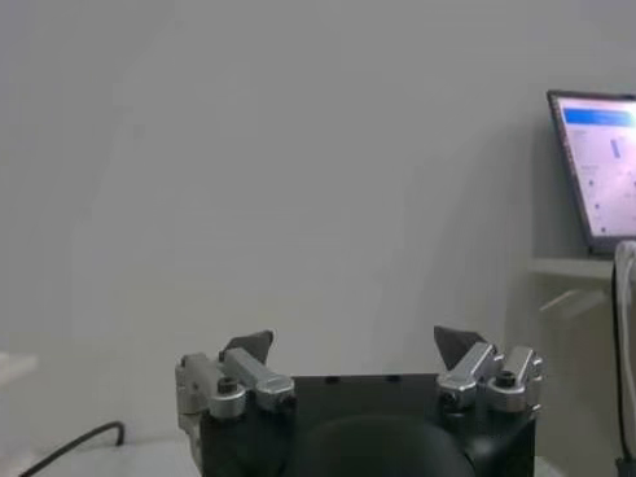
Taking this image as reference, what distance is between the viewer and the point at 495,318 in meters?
0.681

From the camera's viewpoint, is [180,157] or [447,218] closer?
[180,157]

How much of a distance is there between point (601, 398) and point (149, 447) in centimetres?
71.0

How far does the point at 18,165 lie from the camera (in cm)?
53.9

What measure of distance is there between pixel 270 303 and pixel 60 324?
0.262 m

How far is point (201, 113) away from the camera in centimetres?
58.9

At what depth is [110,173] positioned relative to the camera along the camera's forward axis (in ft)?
1.844

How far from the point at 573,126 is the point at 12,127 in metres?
0.783

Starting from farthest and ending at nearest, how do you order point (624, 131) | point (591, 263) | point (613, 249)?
point (624, 131)
point (613, 249)
point (591, 263)

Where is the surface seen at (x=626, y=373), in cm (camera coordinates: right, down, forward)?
(33.1, 14.5, 43.2)

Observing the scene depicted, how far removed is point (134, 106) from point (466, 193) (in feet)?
1.648

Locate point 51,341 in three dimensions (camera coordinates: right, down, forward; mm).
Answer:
(-332, 128, 546)

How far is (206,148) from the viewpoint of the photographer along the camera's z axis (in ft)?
1.937

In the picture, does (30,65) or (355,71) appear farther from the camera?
(355,71)

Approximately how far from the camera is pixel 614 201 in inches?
24.22

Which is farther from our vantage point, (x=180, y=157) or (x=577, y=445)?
(x=577, y=445)

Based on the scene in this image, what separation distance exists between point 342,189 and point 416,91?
0.659 ft

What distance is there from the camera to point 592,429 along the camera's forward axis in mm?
690

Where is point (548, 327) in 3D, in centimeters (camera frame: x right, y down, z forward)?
(39.4, 15.1, 70.0)

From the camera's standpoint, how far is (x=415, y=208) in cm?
66.1

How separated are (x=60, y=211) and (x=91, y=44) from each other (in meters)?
0.214

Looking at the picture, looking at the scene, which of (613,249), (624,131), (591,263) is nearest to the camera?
(591,263)

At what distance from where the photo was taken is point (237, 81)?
1.975 feet
